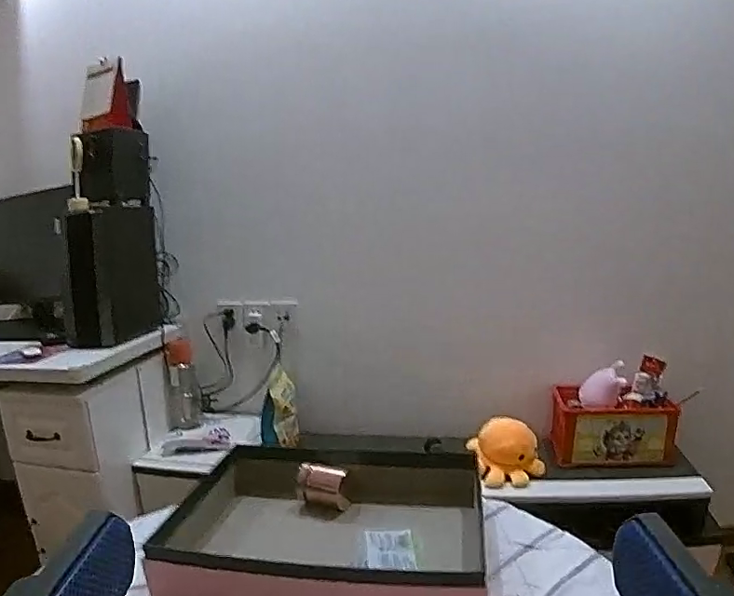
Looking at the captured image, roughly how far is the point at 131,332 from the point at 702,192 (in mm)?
1652

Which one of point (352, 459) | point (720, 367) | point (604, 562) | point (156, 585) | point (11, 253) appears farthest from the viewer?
point (11, 253)

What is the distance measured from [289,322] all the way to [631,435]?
0.99 metres

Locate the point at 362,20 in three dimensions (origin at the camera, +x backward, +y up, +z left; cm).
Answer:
(-151.7, 79.9, 1.2)

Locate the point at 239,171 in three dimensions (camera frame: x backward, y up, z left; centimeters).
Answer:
(-161.9, 37.1, 36.7)

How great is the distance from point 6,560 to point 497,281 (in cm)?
182.3

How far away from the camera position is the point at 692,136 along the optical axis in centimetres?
141.1

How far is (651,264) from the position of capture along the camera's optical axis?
57.96 inches

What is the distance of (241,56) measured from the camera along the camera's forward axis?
1581mm

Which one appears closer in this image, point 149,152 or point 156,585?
point 156,585

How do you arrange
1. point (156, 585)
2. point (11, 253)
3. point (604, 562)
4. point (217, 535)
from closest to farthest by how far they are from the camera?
point (156, 585) < point (604, 562) < point (217, 535) < point (11, 253)

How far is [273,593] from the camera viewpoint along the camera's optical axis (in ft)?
1.30

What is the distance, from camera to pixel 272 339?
1.64 meters

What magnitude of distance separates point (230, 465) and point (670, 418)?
1161 mm

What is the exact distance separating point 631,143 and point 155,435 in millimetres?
1552

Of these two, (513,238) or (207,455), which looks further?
(513,238)

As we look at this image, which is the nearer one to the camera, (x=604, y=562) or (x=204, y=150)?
(x=604, y=562)

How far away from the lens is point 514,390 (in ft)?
5.15

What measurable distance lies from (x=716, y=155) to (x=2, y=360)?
204.4 centimetres

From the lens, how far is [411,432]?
1631 mm

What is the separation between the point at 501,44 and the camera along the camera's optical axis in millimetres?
1468

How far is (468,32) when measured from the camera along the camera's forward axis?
147.8 centimetres

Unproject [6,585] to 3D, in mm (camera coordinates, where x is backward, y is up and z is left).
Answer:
(-1382, -873, 1147)
